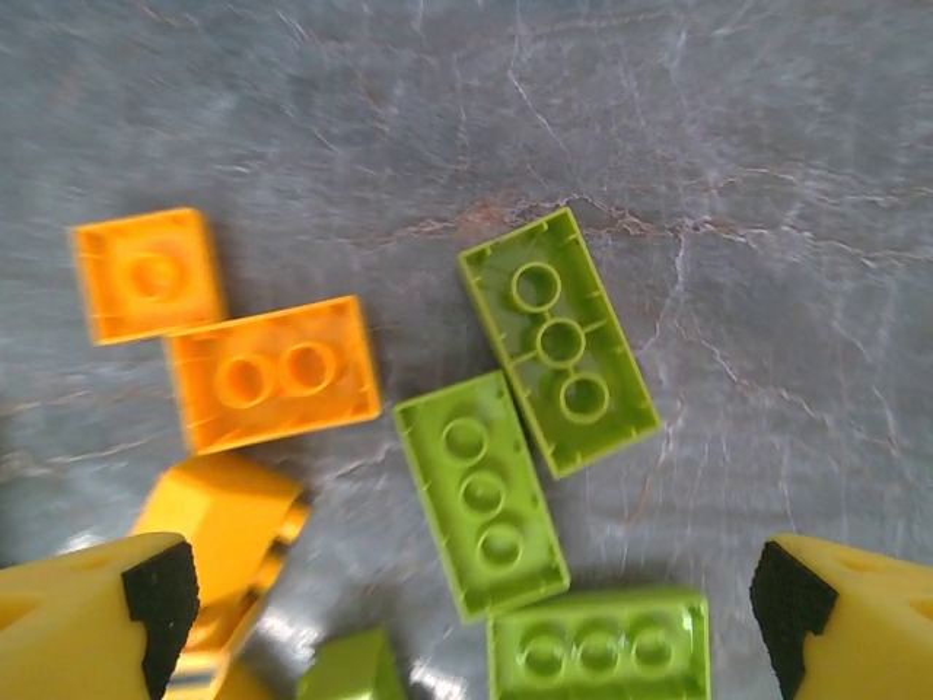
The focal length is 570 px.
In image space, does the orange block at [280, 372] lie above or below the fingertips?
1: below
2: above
2
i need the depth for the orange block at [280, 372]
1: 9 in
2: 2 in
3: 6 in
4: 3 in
3
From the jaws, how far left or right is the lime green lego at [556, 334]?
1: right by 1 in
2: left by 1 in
1
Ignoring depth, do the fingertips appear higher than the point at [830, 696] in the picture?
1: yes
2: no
1
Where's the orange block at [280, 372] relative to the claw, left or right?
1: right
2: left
2
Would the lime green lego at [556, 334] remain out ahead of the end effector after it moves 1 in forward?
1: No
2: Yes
2
